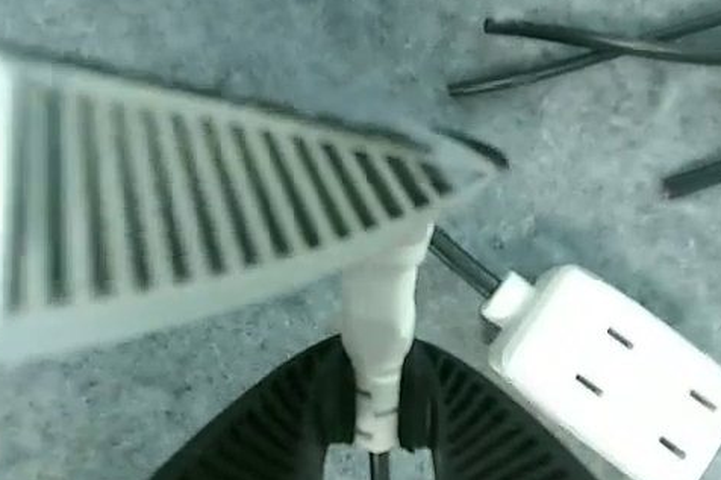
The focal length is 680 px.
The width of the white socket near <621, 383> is 1.2 in.
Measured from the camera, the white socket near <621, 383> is 5.5 in away.
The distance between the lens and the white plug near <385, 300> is 3.6 in.
